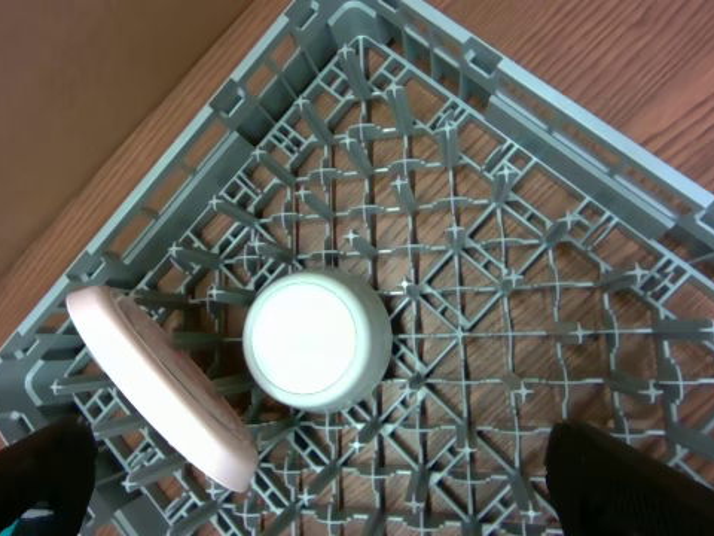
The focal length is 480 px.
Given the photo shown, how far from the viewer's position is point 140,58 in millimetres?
461

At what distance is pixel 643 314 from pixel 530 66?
0.234 m

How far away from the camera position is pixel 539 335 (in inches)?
15.97

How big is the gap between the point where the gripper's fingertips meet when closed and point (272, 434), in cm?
34.9

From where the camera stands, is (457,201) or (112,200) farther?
(112,200)

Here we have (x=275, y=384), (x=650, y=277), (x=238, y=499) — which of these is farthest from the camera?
(x=238, y=499)

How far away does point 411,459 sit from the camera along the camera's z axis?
1.347 ft

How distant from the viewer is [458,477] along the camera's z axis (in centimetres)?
40.2

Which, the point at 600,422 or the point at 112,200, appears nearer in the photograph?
the point at 600,422

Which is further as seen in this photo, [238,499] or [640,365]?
[238,499]

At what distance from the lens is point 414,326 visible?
421 mm

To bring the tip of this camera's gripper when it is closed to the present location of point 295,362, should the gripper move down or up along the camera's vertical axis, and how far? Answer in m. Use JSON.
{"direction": "down", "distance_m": 0.034}

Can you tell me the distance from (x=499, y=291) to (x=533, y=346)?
52mm

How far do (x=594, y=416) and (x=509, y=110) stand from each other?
0.812ft

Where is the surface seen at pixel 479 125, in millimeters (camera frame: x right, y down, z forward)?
(108, -127, 438)

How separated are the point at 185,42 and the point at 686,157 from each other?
1.553 feet

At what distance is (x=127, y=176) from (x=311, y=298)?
0.976ft

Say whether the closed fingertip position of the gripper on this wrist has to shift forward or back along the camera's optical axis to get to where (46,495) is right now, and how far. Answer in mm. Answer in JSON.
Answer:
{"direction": "back", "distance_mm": 19}

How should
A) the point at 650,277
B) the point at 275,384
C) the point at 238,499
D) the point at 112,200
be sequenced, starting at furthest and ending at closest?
the point at 112,200
the point at 238,499
the point at 650,277
the point at 275,384

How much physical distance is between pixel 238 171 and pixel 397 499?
33.0 centimetres

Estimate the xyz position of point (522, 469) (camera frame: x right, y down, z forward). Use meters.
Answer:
(0.131, 0.160, 0.394)

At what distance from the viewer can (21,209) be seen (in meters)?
0.484

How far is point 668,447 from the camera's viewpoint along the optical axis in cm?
37.2

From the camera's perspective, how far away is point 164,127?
0.512 m

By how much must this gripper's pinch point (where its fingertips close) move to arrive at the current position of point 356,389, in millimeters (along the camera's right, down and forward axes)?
(6, 53, 257)

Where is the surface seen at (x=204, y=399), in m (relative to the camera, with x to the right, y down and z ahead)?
(-0.096, 0.083, 0.296)

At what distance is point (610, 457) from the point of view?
7.9 centimetres
